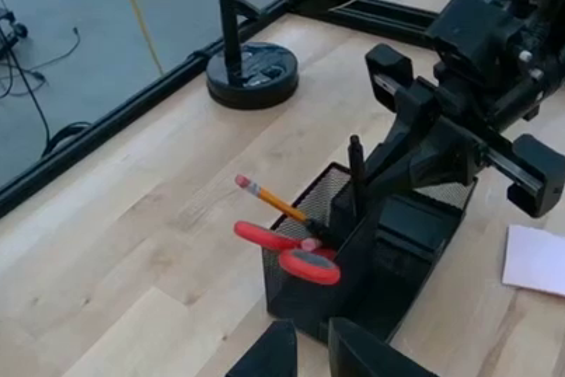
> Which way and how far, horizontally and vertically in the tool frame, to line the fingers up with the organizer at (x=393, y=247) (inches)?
right by 4.2 inches, then down by 3.2 inches
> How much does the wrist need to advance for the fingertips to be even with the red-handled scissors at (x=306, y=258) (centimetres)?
approx. 15.5 centimetres
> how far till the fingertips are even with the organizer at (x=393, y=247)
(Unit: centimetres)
approx. 29.9 centimetres
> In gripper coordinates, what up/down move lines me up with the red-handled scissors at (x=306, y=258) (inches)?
down by 1.5 inches
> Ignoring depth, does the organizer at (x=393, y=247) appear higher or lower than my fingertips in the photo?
higher
